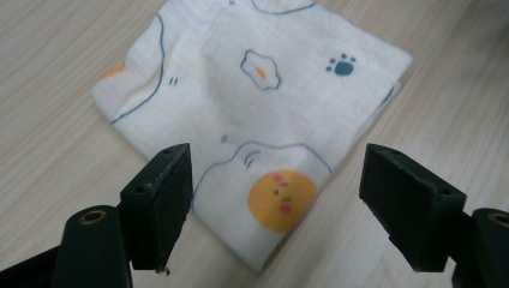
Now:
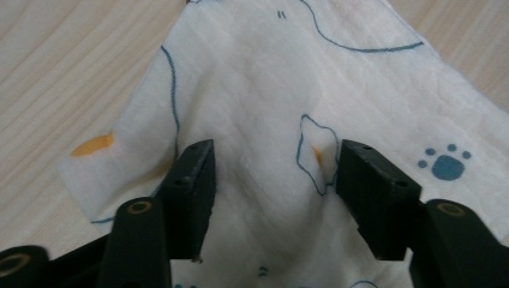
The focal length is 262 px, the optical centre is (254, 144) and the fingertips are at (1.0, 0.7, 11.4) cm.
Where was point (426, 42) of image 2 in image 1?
[320, 3]
